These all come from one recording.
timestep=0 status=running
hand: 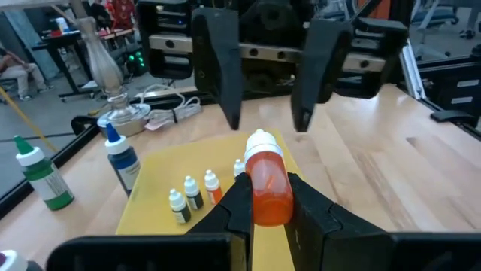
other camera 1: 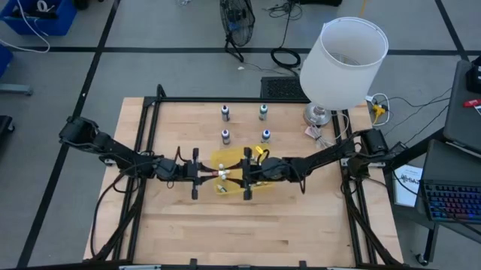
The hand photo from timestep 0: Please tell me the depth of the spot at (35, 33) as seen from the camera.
432.1 cm
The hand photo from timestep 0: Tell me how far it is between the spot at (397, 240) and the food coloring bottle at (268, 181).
5.9 cm
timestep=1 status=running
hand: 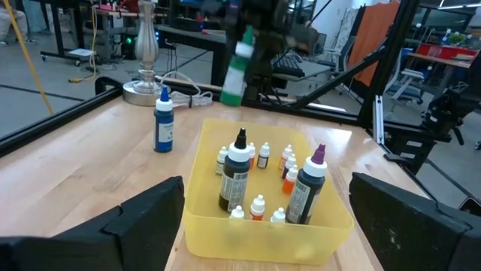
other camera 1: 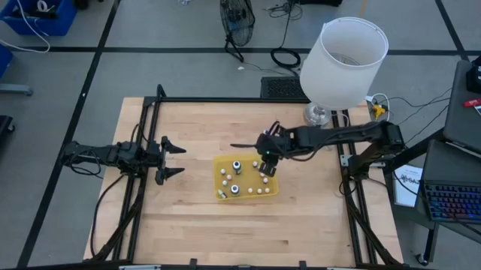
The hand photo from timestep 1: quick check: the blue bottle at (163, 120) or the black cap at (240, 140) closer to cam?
The black cap
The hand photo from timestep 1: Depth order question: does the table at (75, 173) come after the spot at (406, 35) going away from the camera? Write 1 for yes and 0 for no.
0
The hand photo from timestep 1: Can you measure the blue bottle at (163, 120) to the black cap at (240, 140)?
18.4 cm
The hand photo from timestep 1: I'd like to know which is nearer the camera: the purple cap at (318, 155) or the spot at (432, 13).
The purple cap at (318, 155)
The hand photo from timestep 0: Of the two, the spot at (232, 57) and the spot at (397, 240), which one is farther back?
The spot at (232, 57)
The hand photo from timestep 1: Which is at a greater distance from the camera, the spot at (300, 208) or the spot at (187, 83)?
The spot at (187, 83)
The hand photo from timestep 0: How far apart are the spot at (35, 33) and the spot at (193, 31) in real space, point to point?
585.2 cm
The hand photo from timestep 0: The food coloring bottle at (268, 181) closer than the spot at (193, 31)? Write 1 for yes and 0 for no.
1
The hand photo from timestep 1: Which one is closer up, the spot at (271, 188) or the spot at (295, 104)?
The spot at (271, 188)
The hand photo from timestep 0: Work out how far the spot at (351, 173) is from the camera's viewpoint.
34.0 cm
